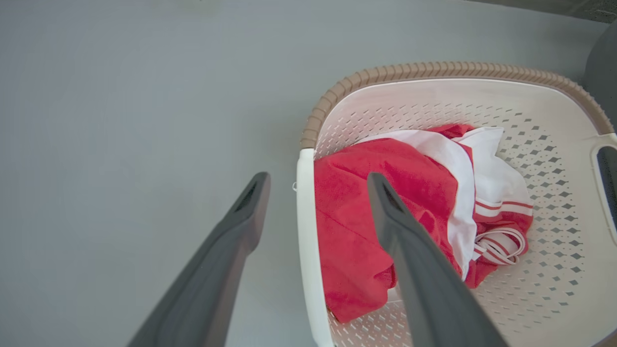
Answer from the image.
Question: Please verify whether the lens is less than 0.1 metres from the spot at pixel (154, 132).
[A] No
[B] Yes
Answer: [A]

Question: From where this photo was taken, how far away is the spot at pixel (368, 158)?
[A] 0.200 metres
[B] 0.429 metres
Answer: [A]

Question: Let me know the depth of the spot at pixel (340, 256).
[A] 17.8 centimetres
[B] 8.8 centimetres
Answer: [A]

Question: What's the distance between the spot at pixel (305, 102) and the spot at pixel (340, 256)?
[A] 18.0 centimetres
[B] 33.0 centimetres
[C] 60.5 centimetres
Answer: [A]

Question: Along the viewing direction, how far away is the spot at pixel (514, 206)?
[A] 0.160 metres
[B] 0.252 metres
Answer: [B]

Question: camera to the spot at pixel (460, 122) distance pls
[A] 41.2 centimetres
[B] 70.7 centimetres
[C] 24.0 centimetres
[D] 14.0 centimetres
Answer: [C]

